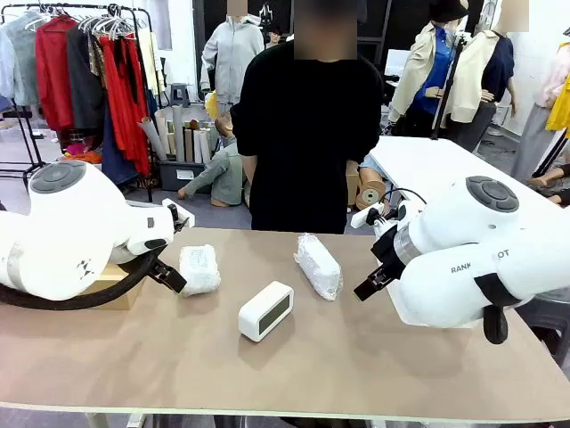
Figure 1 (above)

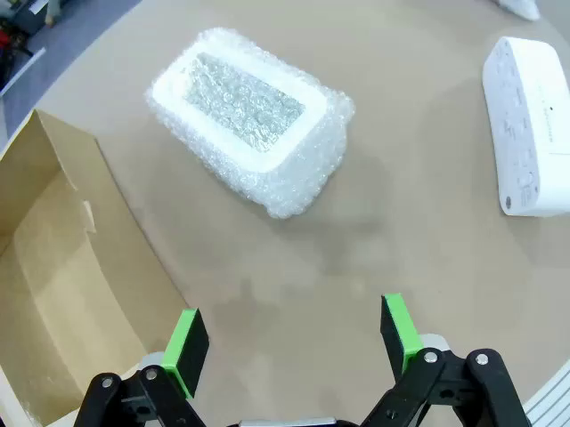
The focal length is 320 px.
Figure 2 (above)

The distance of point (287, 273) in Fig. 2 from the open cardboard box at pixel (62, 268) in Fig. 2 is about 24 centimeters.
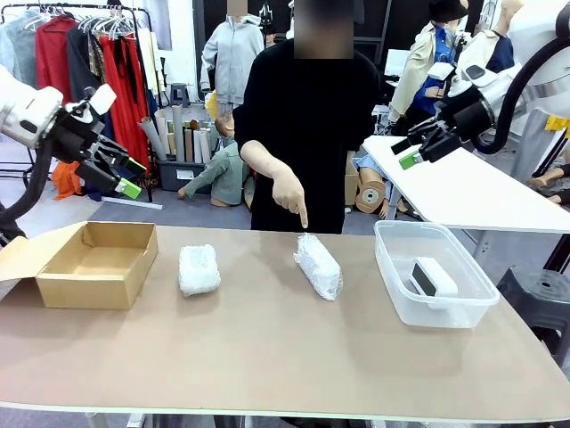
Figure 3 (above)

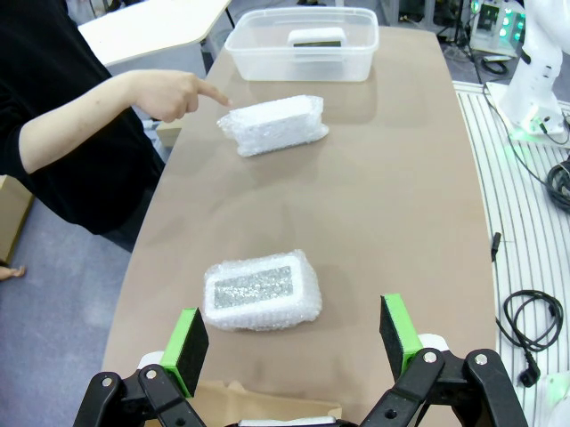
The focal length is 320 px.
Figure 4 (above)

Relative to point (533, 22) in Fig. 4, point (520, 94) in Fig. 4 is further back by 17 centimeters.
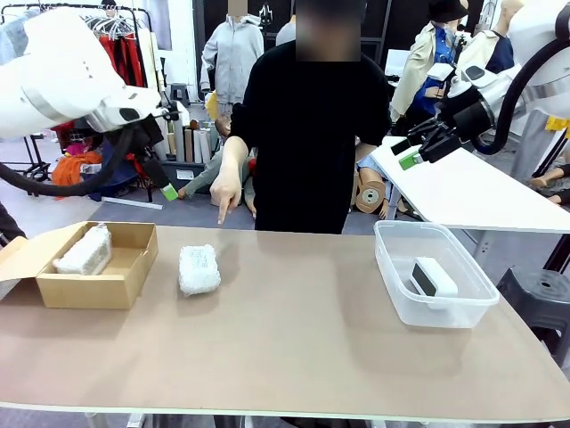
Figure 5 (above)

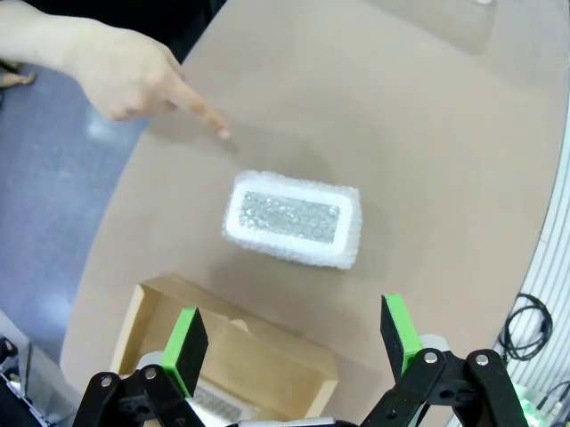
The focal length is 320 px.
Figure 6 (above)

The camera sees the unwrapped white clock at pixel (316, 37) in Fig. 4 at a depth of 65 centimeters.
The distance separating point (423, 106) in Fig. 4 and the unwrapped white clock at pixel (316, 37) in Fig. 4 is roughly 28 centimeters.
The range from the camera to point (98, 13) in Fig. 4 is 329 centimeters.
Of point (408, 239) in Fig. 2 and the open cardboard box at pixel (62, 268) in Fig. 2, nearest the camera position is point (408, 239) in Fig. 2.
